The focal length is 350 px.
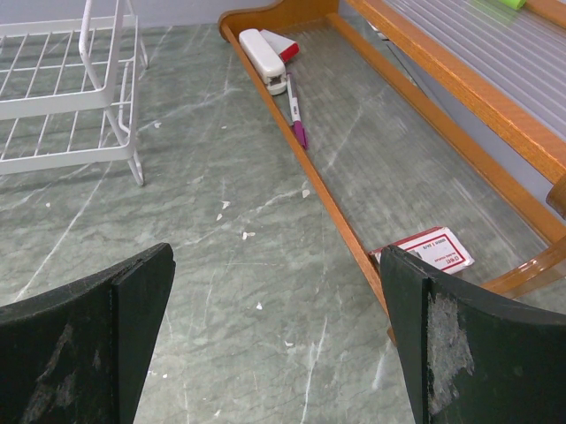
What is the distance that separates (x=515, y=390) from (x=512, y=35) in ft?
0.851

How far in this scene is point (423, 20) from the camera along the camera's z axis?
24.2 cm

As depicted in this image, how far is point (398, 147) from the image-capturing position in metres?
0.387

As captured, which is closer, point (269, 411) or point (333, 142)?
point (269, 411)

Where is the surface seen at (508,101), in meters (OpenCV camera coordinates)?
(0.112, -0.056, 0.177)

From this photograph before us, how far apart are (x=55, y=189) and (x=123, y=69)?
21.9 cm

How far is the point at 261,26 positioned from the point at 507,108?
1.441 ft

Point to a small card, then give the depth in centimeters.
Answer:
[429, 250], 27.5 centimeters

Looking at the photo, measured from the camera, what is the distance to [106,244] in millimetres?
298

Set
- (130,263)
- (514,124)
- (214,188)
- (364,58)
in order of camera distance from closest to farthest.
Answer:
(130,263) < (514,124) < (214,188) < (364,58)

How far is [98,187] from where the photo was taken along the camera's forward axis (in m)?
0.337

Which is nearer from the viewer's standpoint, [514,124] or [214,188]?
[514,124]

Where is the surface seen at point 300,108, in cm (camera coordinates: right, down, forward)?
(1.3, -12.5, 42.7)

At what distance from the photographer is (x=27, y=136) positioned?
37.9cm

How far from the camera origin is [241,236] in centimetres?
30.8

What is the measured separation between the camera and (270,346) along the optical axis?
249 millimetres

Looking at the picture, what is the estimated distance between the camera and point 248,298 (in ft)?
0.892

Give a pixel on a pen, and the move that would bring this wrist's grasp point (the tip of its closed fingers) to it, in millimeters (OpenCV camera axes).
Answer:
[294,116], offset (8, -123, 247)

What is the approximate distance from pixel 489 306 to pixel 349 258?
0.219 metres
